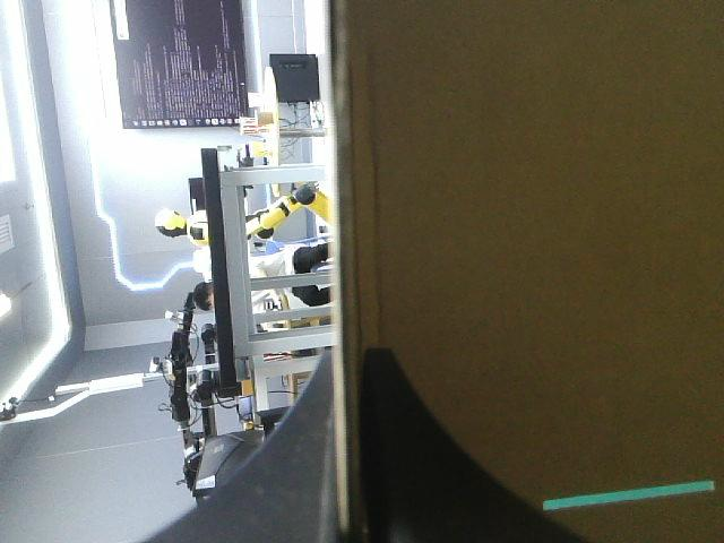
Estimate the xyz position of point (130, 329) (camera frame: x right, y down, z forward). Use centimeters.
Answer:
(-186.8, 70.9, 463.7)

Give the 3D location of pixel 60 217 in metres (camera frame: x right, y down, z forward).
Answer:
(-2.345, -0.206, 4.460)

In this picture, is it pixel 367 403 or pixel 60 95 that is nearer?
pixel 367 403

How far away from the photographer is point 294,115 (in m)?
3.887

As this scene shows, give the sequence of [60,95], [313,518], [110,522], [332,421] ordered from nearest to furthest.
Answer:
[313,518], [332,421], [110,522], [60,95]

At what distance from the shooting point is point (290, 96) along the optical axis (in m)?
3.755

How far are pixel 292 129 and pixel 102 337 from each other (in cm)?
238.8

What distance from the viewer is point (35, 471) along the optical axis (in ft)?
10.284

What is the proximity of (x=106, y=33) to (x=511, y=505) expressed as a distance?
508.2 centimetres

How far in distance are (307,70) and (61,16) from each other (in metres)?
2.090

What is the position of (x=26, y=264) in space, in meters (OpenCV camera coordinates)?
(-2.415, 0.149, 4.126)

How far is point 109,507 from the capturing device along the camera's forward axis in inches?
113.22

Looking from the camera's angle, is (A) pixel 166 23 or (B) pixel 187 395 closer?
(B) pixel 187 395

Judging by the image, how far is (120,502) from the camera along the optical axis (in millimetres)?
2906

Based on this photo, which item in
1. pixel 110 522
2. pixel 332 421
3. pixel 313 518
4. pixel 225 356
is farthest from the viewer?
pixel 110 522

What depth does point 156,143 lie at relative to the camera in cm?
461.4

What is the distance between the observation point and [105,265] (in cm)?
467.3

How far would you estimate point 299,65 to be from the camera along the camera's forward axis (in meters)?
3.772

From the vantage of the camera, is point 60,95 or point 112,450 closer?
point 112,450

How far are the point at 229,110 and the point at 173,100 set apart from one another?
44.3 centimetres

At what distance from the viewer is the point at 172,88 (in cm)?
458.7

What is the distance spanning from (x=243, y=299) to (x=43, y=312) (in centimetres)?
337.4

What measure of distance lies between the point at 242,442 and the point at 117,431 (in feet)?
7.890
